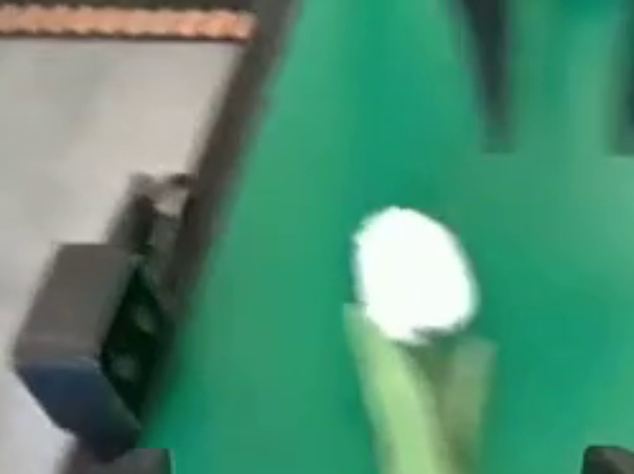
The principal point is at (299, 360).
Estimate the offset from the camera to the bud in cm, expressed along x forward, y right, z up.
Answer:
(27.3, 4.0, 2.7)
